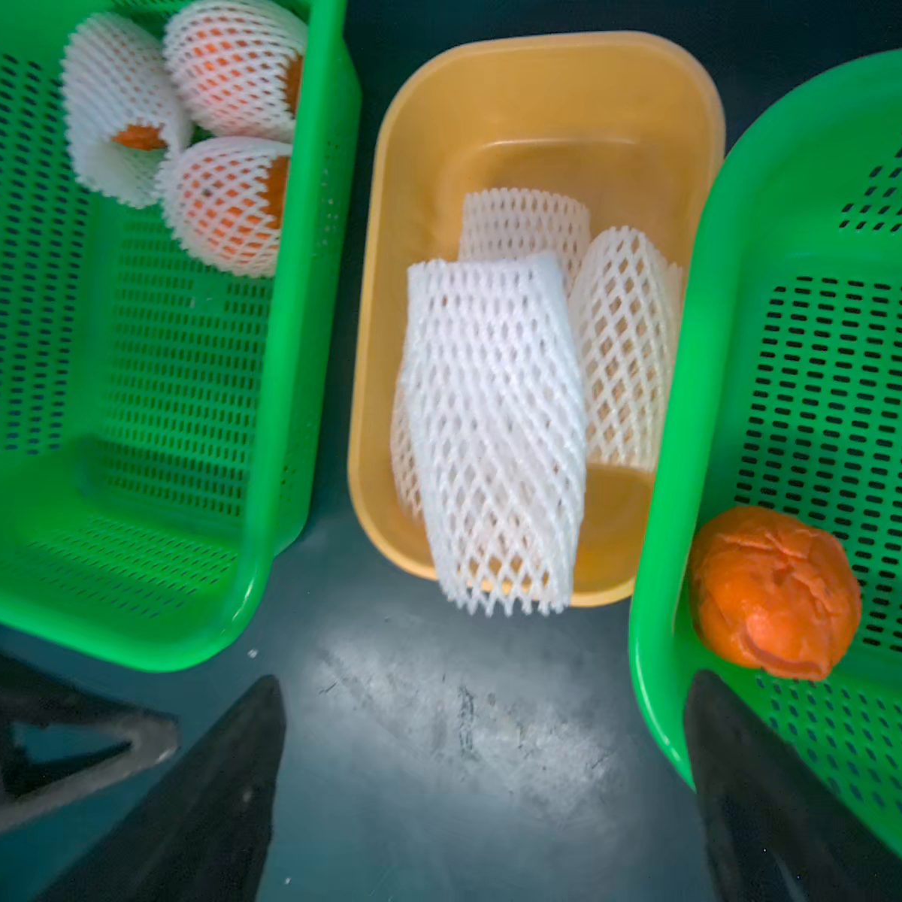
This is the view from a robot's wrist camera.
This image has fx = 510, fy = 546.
Say whether the arm needs to shift left or right to align with the yellow tub at column 532, row 77.
a. right b. left
Answer:
a.
What's the forward offset of the yellow tub at column 532, row 77 from the fingertips along the tool axis?
a. 247mm b. 118mm
Answer:
a.
End effector frame, image vertical: up or down toward the yellow tub at column 532, row 77?
a. down b. up
Answer:
b.
